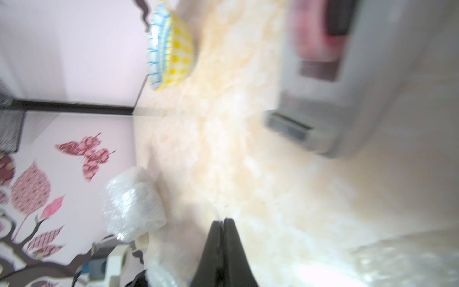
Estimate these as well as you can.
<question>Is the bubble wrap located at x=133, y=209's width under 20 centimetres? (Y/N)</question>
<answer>Y</answer>
